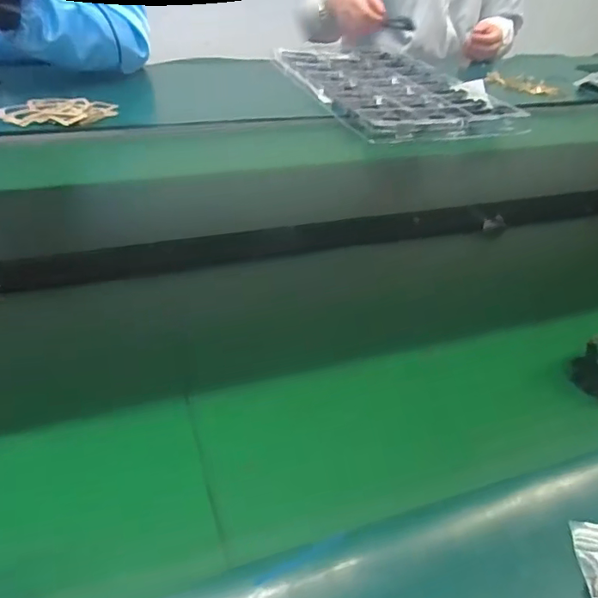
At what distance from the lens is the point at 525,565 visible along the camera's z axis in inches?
12.36

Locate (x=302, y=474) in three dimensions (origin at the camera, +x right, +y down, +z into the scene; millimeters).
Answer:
(3, 124, 368)

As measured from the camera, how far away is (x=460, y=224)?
62.7 cm

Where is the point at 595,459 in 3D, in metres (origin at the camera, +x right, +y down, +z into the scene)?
(0.211, 0.114, 0.371)

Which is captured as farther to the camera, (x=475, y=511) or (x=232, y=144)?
(x=232, y=144)

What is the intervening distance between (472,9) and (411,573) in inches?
54.42

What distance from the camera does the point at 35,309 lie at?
0.519 meters

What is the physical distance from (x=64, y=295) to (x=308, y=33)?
38.46 inches

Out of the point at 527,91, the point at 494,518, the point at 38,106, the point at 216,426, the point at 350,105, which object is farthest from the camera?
the point at 527,91

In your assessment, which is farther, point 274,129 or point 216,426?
point 274,129

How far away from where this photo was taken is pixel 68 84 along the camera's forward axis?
95.7 cm

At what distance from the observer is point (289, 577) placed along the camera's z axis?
11.58 inches

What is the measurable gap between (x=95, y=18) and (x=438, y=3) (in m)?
0.837

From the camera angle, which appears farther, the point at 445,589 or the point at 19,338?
the point at 19,338

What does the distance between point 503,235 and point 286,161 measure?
39.7 cm

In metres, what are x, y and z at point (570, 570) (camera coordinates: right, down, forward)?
(0.160, 0.161, 0.309)

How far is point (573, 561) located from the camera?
312 mm

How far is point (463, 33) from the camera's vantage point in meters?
1.326

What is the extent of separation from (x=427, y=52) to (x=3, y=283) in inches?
46.86

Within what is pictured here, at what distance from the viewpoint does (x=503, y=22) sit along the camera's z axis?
50.83 inches

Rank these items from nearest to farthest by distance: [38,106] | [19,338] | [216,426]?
1. [216,426]
2. [19,338]
3. [38,106]

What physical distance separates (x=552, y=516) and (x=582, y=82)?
3.363ft

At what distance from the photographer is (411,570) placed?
1.004ft
